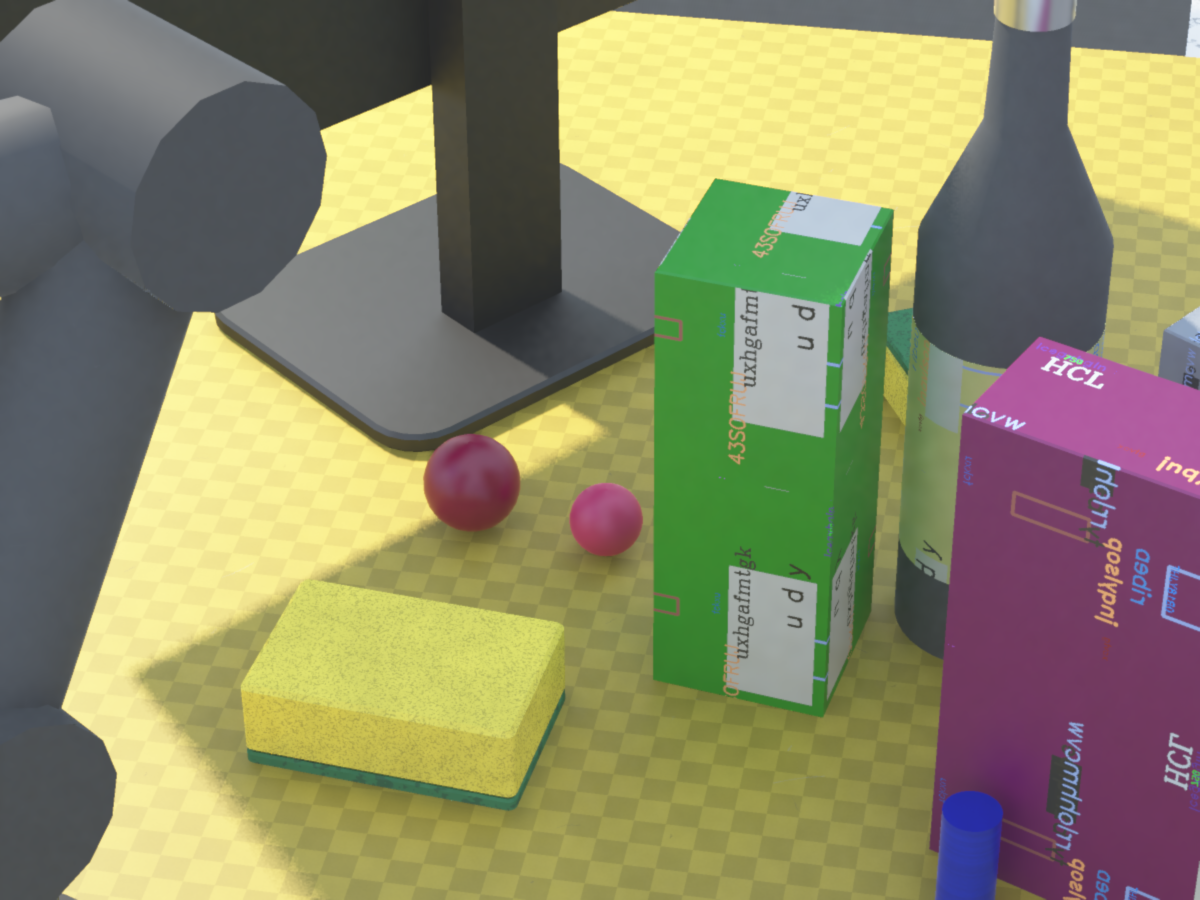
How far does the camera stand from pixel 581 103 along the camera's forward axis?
1.659 meters

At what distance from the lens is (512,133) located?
55.69 inches

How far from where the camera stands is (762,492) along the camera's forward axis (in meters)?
1.189

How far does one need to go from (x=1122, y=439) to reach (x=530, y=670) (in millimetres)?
277

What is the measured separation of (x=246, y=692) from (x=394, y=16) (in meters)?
0.337

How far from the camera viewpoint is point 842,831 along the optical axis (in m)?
1.190

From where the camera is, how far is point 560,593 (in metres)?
1.312

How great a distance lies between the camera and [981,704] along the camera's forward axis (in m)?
1.125

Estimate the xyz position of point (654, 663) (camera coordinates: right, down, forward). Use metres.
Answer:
(0.022, 0.088, 1.258)

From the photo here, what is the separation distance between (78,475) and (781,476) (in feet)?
1.038

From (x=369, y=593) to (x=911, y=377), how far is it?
0.777 ft

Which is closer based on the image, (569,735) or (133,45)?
(133,45)

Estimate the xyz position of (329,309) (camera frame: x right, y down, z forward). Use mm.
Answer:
(-131, -68, 1476)

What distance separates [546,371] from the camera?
1.432m

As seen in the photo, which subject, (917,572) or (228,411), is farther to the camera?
(228,411)

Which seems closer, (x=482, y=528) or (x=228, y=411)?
(x=482, y=528)

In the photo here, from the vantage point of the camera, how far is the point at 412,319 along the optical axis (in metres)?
1.469

